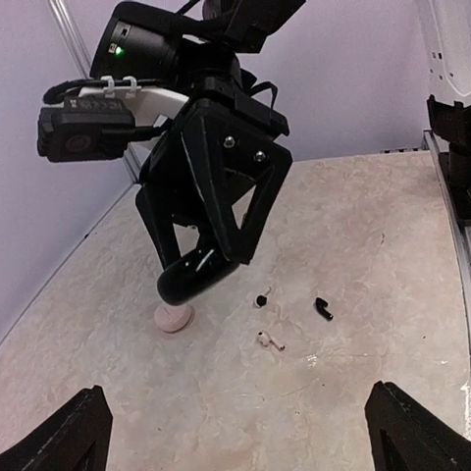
- gripper needs to avoid the glossy black rounded charging case at (197, 280) — move left or right?
- Right.
- quick depth q: does the glossy black rounded charging case at (197, 280) need to go farther from the cam or closer to the cam to get to the pale pinkish round puck?
- Farther.
- If the goal is alignment with the pale pinkish round puck, is the correct sideways move for the gripper right or left?
- Left.
